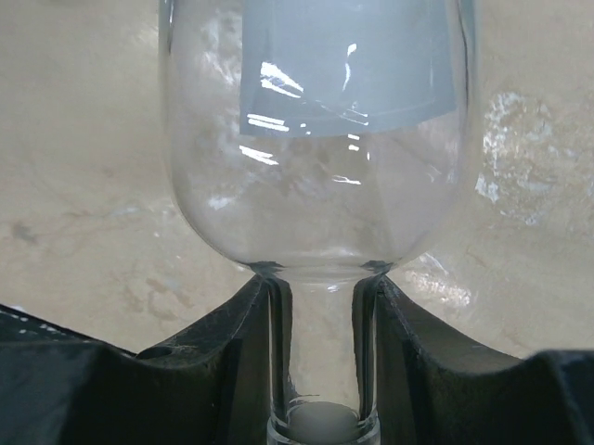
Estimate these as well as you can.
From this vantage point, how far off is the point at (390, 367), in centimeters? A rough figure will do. 9 centimeters
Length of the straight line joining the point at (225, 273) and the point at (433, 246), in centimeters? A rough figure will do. 16 centimeters
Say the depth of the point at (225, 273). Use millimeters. 325 millimeters
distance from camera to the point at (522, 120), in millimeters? 269 millimeters
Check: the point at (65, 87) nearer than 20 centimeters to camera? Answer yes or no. No
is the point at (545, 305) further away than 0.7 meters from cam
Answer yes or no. No
